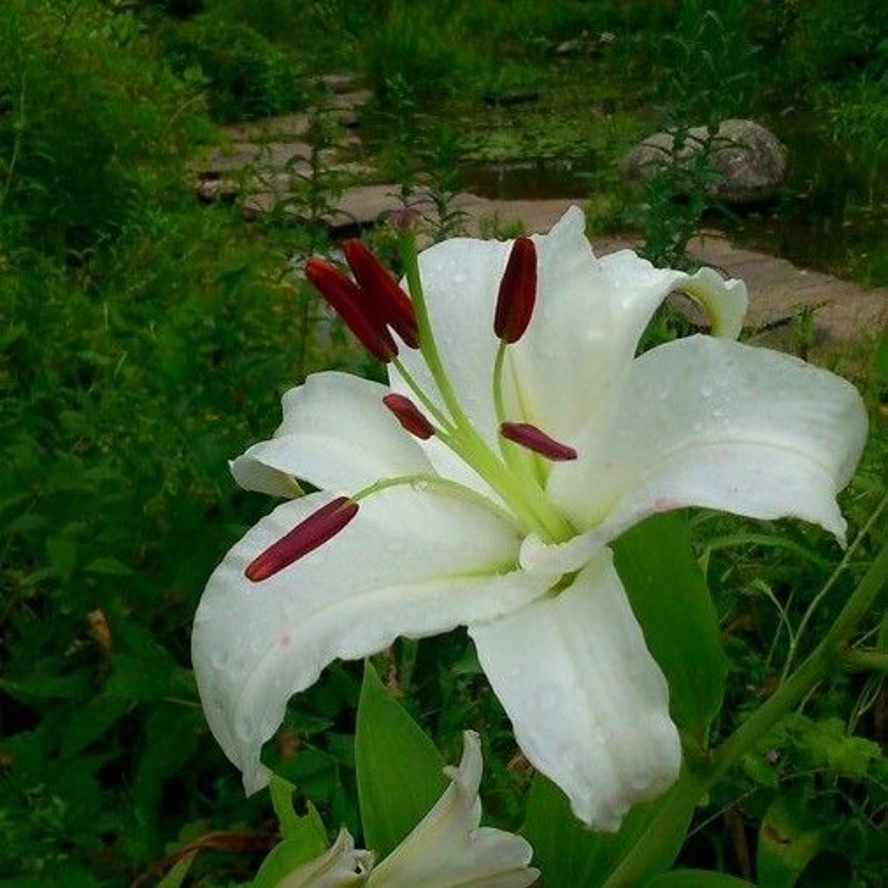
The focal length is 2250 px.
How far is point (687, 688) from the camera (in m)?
0.585
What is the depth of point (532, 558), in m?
0.589
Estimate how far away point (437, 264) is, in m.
0.673
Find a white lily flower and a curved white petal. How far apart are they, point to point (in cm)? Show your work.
White lily flower: pixel (515, 502), depth ~ 62.1 cm
Curved white petal: pixel (343, 604), depth ~ 58.5 cm
Difference across the image ~ 5.2 cm
Depth difference = 62.1 - 58.5 = 3.6 cm
Total distance = sqrt(difference across the image**2 + depth difference**2) = sqrt(5.2**2 + 3.6**2) = 6.3 cm
